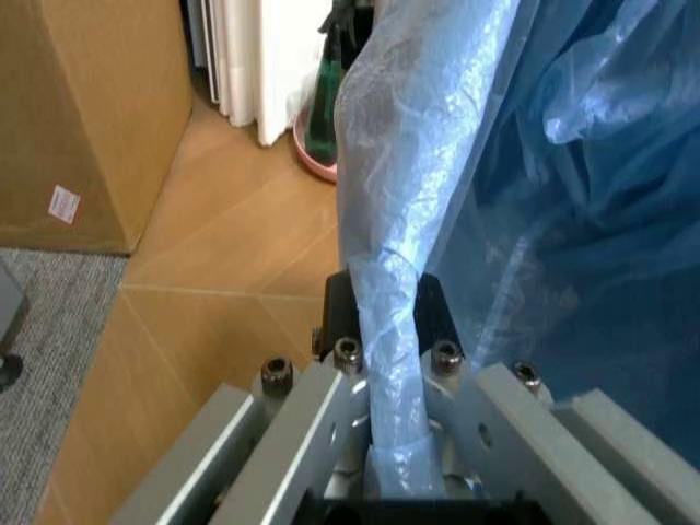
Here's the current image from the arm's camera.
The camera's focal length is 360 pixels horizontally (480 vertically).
Give me the depth of the spot at pixel (328, 241).
Answer: 0.660 metres
the depth at the spot at pixel (571, 356)?
Answer: 0.223 metres
Which one is more distant from the lens: the spot at pixel (415, 152) or the spot at pixel (613, 307)?
Answer: the spot at pixel (613, 307)
quick q: the spot at pixel (615, 73) under 0.076 metres from the cam?
Answer: no
Under 0.5 metres from the camera, the spot at pixel (636, 354)?
Answer: yes
What is the depth value of the spot at pixel (683, 338)?
Answer: 0.181 metres
How far from the spot at pixel (615, 73) is the spot at pixel (328, 241)?
Answer: 0.534 metres
what is distance between the spot at pixel (571, 356) and the spot at pixel (613, 307)
Answer: 0.033 metres
